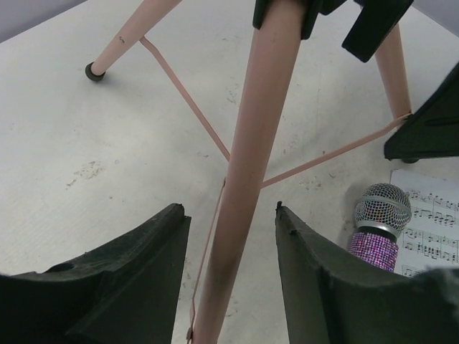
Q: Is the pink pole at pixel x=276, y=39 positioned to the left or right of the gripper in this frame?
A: right
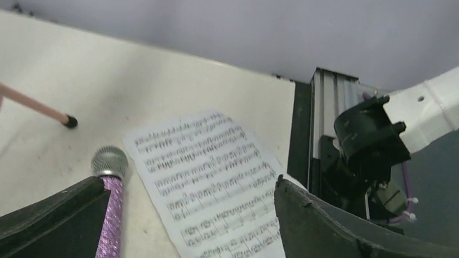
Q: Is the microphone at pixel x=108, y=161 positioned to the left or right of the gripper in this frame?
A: left
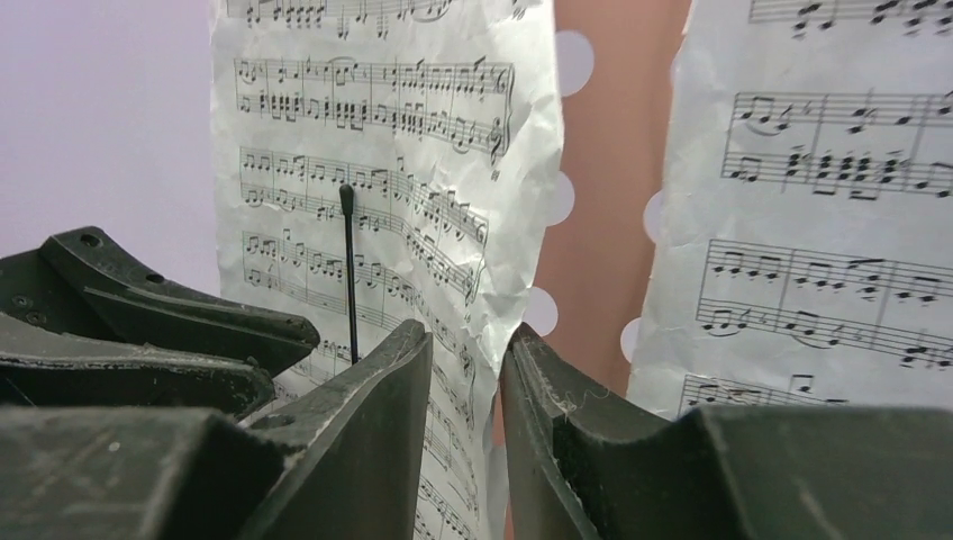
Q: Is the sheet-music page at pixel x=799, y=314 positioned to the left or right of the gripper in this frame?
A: right
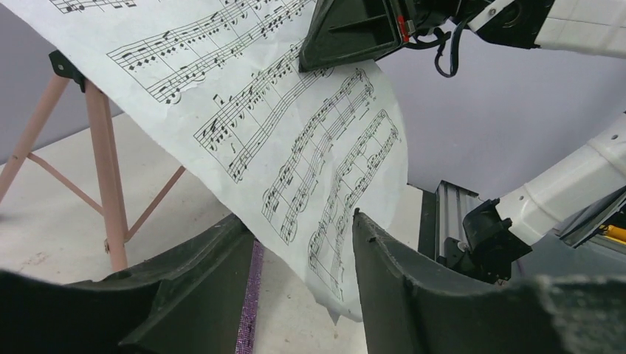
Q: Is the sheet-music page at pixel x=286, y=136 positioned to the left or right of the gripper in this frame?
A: left
